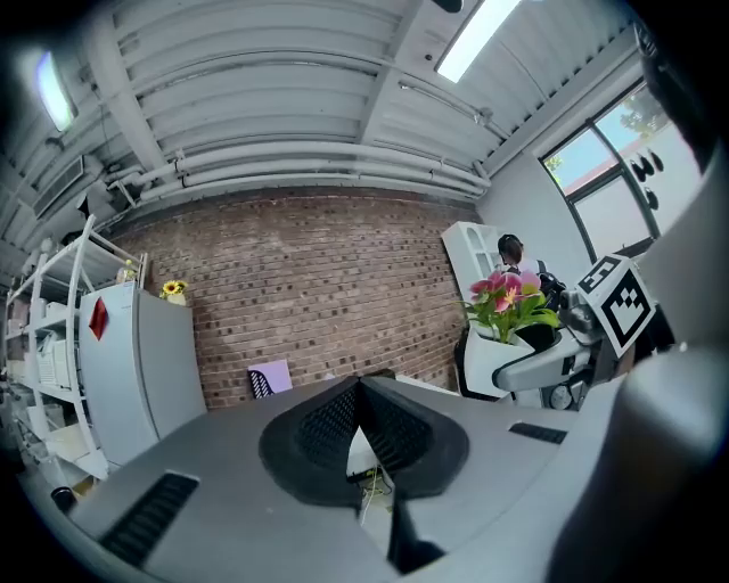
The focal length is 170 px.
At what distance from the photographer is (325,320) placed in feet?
4.005

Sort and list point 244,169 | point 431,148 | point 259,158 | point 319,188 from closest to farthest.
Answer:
1. point 244,169
2. point 259,158
3. point 319,188
4. point 431,148

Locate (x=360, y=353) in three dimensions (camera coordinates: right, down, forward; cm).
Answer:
(-2.0, 46.3, 123.8)

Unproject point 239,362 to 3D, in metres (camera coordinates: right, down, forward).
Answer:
(-0.828, 0.479, 0.963)

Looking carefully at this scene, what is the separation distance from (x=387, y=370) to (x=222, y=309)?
1251 millimetres

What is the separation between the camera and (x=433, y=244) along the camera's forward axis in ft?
5.799

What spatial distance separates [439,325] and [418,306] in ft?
0.921

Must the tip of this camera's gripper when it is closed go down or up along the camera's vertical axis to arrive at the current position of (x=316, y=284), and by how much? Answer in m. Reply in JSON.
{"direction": "up", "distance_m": 0.110}

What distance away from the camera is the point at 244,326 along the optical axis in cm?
103.2

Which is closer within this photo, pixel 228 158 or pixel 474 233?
pixel 228 158

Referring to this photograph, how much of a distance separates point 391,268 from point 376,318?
474mm

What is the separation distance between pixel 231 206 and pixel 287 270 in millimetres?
818

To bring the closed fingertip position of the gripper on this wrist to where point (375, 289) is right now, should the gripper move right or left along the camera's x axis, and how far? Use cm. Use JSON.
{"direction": "right", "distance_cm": 9.2}

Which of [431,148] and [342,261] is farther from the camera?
[431,148]

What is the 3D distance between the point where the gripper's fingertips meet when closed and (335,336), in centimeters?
115.6

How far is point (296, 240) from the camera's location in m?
1.301

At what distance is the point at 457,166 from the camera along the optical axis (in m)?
2.028

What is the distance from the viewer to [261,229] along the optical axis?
1.231 metres

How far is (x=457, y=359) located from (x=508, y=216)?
2160 millimetres

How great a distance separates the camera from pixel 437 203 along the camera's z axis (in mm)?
2027

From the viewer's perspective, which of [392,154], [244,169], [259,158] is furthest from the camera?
[392,154]

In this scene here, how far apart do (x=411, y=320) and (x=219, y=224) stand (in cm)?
182.4

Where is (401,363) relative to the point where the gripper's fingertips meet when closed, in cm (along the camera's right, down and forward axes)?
(30.2, 53.3, 120.5)

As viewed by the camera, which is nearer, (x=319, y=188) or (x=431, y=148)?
(x=319, y=188)

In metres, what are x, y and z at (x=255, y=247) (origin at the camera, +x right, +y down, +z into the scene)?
(-0.830, -0.341, 1.185)

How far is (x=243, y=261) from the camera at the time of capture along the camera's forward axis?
113.1cm

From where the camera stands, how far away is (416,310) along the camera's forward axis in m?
1.483
